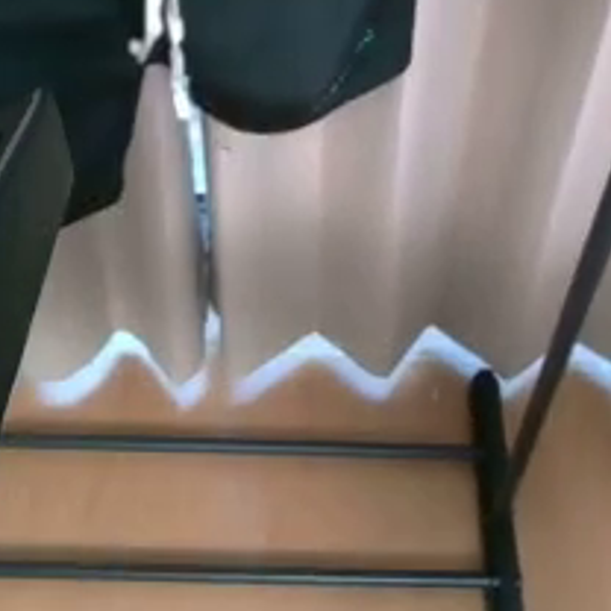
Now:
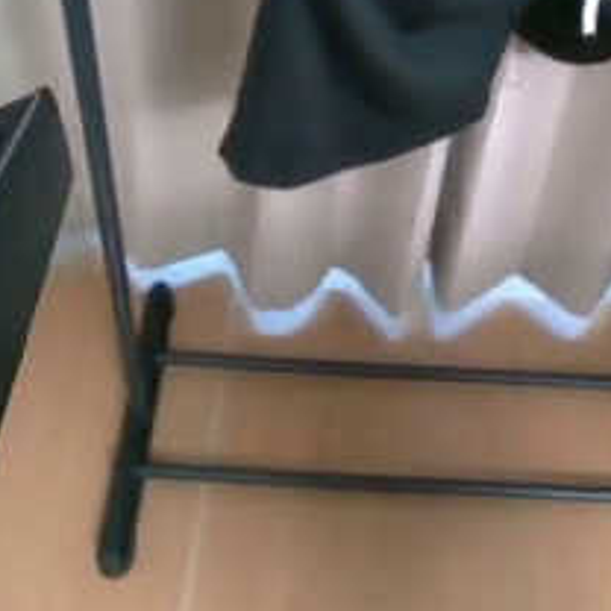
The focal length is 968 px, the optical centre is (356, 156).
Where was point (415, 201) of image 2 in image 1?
[166, 268]
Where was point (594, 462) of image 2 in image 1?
[382, 539]
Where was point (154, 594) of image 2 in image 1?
out of view
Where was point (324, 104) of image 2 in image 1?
out of view
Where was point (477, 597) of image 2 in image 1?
out of view
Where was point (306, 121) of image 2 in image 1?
out of view
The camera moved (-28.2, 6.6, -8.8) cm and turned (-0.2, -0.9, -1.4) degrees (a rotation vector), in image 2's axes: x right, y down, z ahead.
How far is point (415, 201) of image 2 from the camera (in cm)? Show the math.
Match in image 1: (166, 268)
Lens distortion: small
Corrected for the turn = (166, 268) rotated by (0.2, 0.9, 1.4) degrees = (179, 260)
Parallax in x = 179 - 415 = -236 px
Pixels from centre = 179 - 356 = -177 px
Depth = (focal length * move right - pixels from centre * move ahead) / parallax = (968 * (-28.2) - (-177) * (-8.8)) / (-236) = (-27297.6 - 1557.6) / (-236) = -28855.2 / (-236) = 122.3 cm
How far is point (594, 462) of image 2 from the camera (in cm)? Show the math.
Match in image 1: (382, 539)
Lens distortion: small
Corrected for the turn = (382, 539) rotated by (0.2, 0.9, 1.4) degrees = (388, 536)
Parallax in x = 388 - 594 = -206 px
Pixels from centre = 388 - 356 = 32 px
Depth = (focal length * move right - pixels from centre * move ahead) / parallax = (968 * (-28.2) - 32 * (-8.8)) / (-206) = (-27297.6 - (-281.6)) / (-206) = -27016 / (-206) = 131.1 cm
